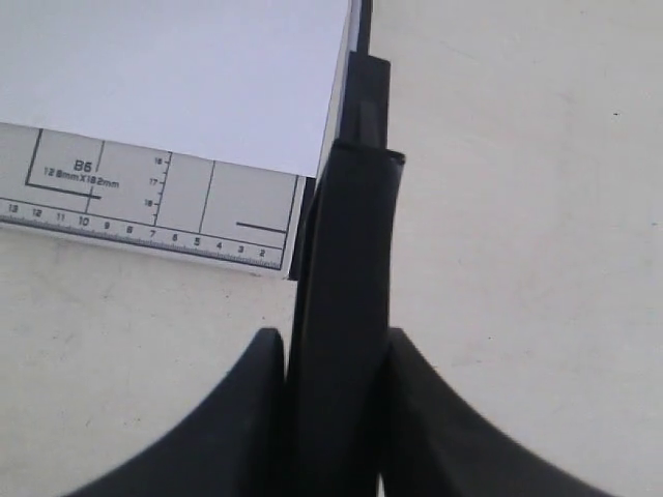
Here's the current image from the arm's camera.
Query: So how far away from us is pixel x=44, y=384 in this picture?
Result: around 10.0 inches
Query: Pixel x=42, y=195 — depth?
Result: around 9.1 inches
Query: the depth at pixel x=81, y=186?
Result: around 9.2 inches
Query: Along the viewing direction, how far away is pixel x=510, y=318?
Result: around 11.4 inches
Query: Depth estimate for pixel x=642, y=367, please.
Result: around 11.6 inches
